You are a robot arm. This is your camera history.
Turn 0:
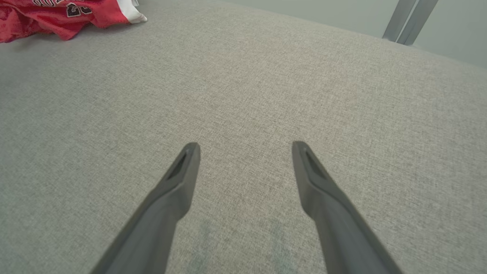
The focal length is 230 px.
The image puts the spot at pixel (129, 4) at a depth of 0.310 m.
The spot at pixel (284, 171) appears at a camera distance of 0.182 m.
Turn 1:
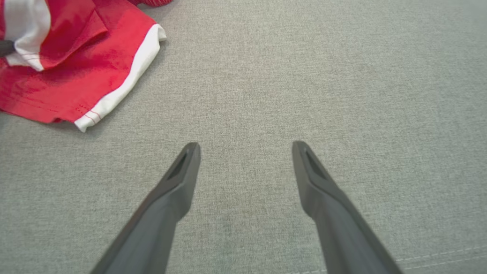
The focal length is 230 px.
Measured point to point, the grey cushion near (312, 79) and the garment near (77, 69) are 0.218 m apart.
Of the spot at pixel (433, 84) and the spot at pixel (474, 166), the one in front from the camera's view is the spot at pixel (474, 166).
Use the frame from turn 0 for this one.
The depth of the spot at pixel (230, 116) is 0.215 m.
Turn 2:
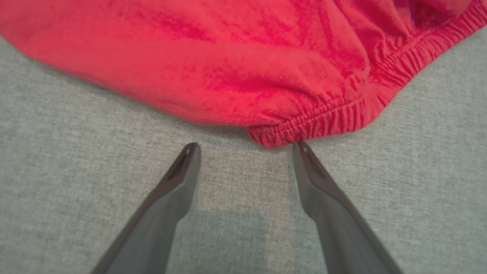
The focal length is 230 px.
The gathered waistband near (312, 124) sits 0.099 m from the camera.
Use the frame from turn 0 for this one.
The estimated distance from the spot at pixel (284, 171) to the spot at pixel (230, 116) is 0.072 m.
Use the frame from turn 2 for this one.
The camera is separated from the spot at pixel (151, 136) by 0.105 m.
